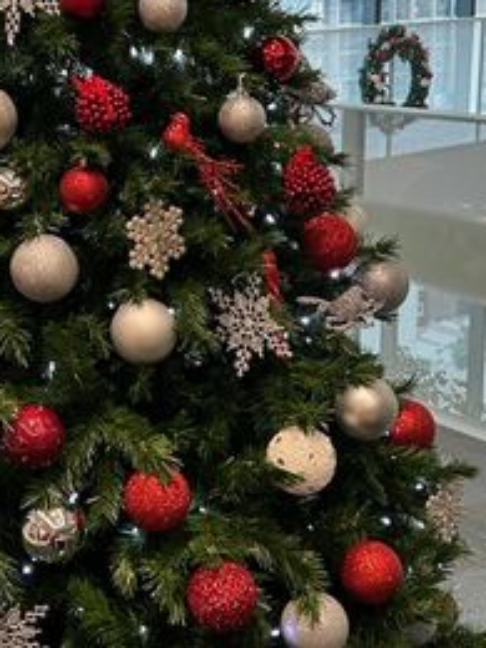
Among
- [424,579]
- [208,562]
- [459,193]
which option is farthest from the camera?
[459,193]

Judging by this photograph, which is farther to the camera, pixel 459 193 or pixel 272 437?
pixel 459 193

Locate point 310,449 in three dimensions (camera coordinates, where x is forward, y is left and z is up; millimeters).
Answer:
(1971, -106, -202)

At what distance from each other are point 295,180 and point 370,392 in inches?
14.8

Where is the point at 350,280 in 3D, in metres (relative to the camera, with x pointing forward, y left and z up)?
(2.22, -0.19, 0.08)

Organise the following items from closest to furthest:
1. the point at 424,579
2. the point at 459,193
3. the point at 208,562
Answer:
the point at 208,562 → the point at 424,579 → the point at 459,193

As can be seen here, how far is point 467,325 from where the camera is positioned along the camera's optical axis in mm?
3160

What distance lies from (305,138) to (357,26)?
1.24 m

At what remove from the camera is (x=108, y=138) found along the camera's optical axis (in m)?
1.94

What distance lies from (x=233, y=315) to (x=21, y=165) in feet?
1.37

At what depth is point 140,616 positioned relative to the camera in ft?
6.46

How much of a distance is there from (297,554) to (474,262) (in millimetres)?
1320

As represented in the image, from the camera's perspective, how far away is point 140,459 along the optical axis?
189 centimetres

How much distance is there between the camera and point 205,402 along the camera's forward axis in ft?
6.65

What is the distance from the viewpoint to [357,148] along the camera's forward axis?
3.36 meters

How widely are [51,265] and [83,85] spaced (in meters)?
0.29

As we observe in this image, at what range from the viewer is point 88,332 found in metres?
1.93

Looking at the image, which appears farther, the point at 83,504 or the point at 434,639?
the point at 434,639

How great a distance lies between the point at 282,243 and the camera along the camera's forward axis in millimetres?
2096

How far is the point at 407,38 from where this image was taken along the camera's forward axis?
3109mm

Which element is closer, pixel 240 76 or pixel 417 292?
pixel 240 76

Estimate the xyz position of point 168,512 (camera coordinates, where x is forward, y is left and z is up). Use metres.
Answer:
(1.87, 0.12, -0.29)

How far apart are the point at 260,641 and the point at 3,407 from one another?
57cm
